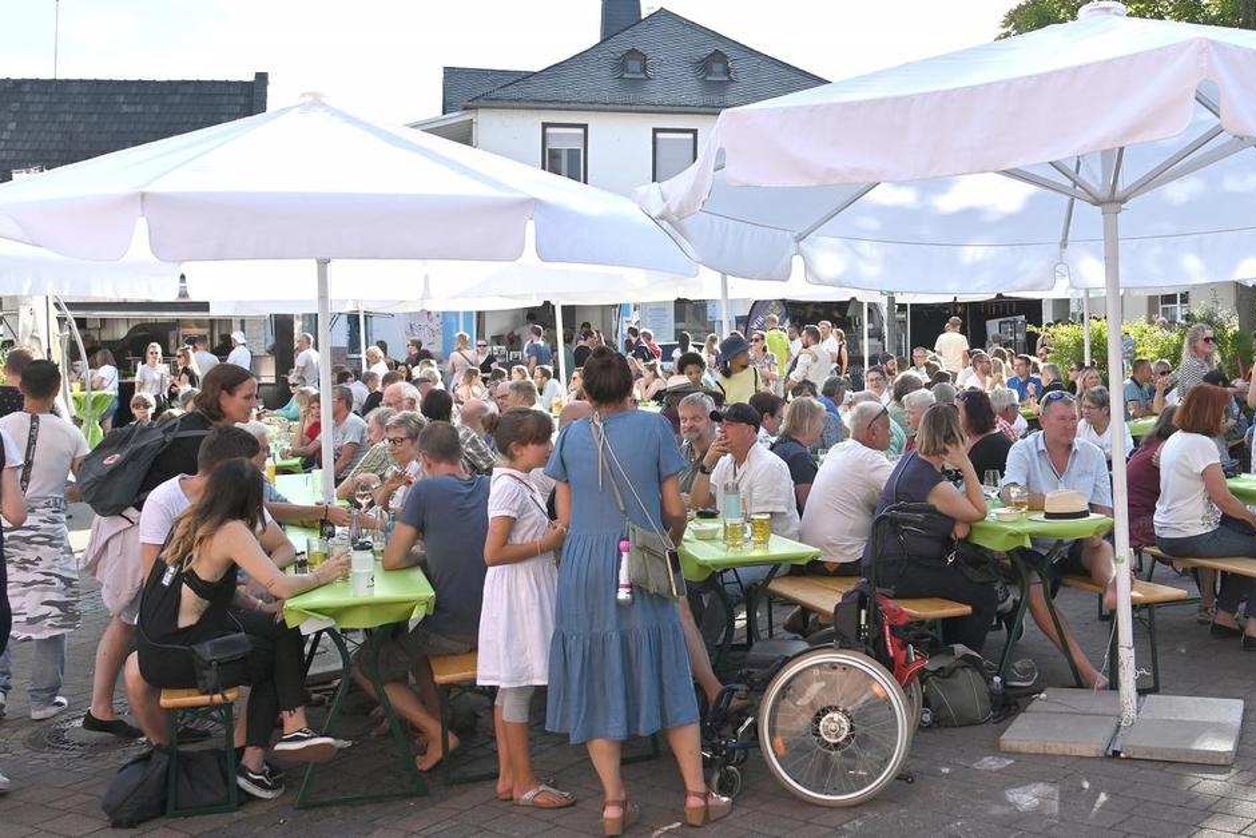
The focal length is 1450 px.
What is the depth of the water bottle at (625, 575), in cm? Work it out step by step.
Edges: (627, 539), (623, 604)
True span: about 21.6 cm
Span in the image = sqrt((627 - 623)^2 + (604 - 539)^2) = 65 px
Distance = focal length * true span / span in the image = 1450 * 21.6 / 65 = 481.8 cm
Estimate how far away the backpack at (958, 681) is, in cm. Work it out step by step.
Edges: (958, 645), (958, 726)
True span: about 33.6 cm
Span in the image = 726 - 645 = 81 px
Distance = focal length * true span / span in the image = 1450 * 33.6 / 81 = 601.5 cm
